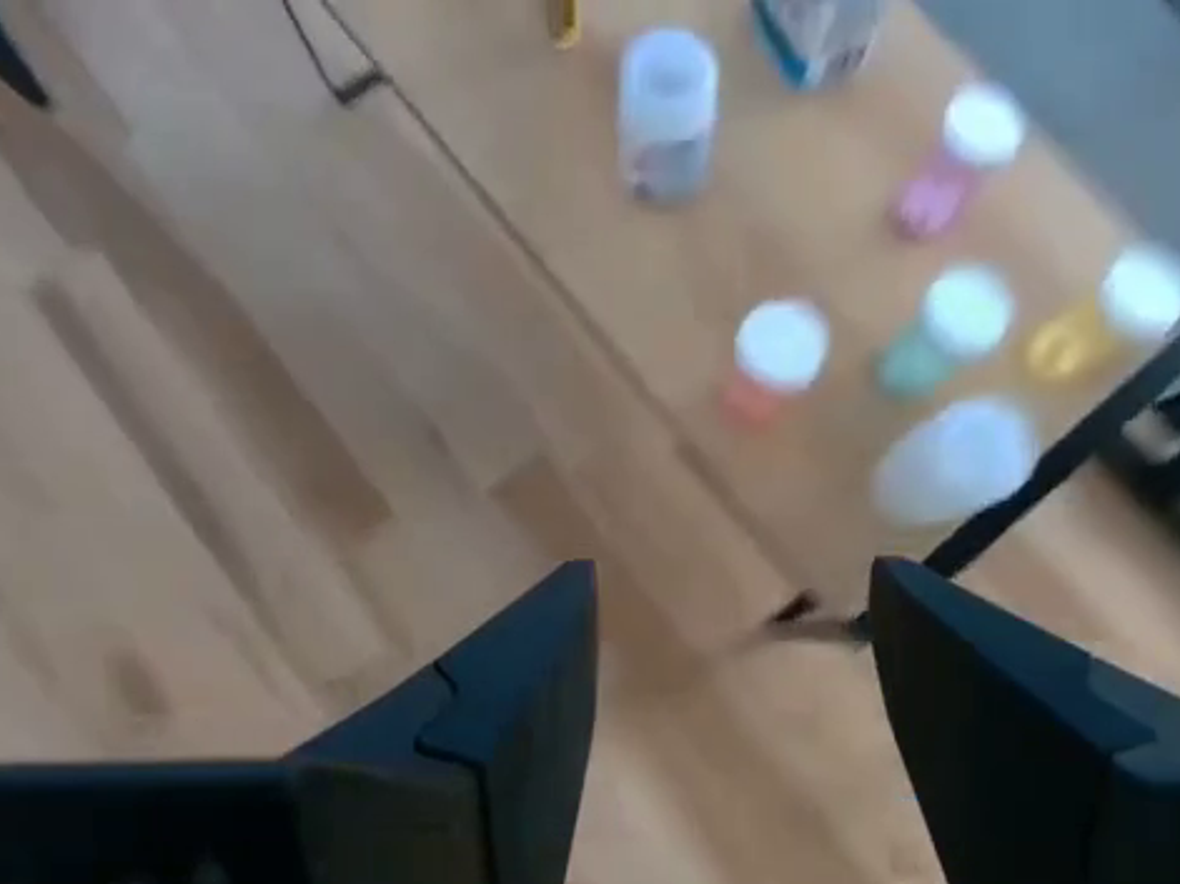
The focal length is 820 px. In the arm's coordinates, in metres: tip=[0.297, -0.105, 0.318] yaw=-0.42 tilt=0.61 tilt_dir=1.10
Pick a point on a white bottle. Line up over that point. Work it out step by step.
White bottle: pixel (963, 459)
Going straight down, the gripper lands at: (670, 643)
Error right in the image ~ 0.081 m
Error up in the image ~ 0.050 m
Image right, in the arm's axes = (cos(yaw), sin(yaw)) = (cos(-0.42), sin(-0.42)) = (0.913, -0.408)
Image up, in the arm's axes = (-sin(yaw), cos(yaw)) = (0.408, 0.913)
Move = error right * image right + error up * image up = 0.081 * (0.913, -0.408) + 0.050 * (0.408, 0.913) = (0.094, 0.013) m
Goal = tip + move = (0.297, -0.105) + (0.094, 0.013) = (0.391, -0.092) m
Distance to move = sqrt(0.094**2 + 0.013**2) = 0.095 m
Lined up already (within 0.02 m)? 0.095 >= 0.02, so no
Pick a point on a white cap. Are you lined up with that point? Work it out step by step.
White cap: pixel (785, 334)
Going straight down, the gripper lands at: (670, 643)
Error right in the image ~ 0.027 m
Error up in the image ~ 0.087 m
Image right, in the arm's axes = (cos(yaw), sin(yaw)) = (cos(-0.42), sin(-0.42)) = (0.913, -0.408)
Image up, in the arm's axes = (-sin(yaw), cos(yaw)) = (0.408, 0.913)
Move = error right * image right + error up * image up = 0.027 * (0.913, -0.408) + 0.087 * (0.408, 0.913) = (0.060, 0.068) m
Goal = tip + move = (0.297, -0.105) + (0.060, 0.068) = (0.357, -0.037) m
Distance to move = sqrt(0.060**2 + 0.068**2) = 0.091 m
Lined up (within 0.02 m)? 0.091 >= 0.02, so no
